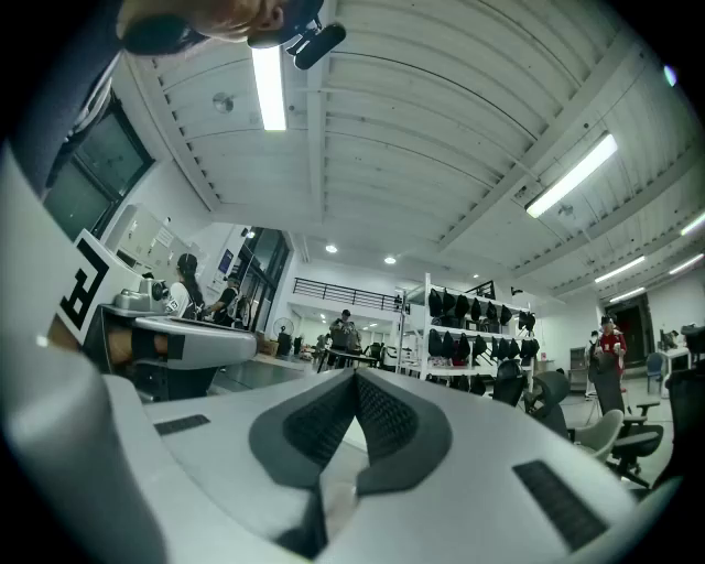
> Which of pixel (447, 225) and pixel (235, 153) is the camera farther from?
Pixel (447, 225).
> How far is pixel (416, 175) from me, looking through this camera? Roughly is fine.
~1.6 m.
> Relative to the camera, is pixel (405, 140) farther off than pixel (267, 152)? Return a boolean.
False
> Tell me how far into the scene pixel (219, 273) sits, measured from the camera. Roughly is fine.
~2.8 m.
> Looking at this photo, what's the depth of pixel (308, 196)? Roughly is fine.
~2.1 m.
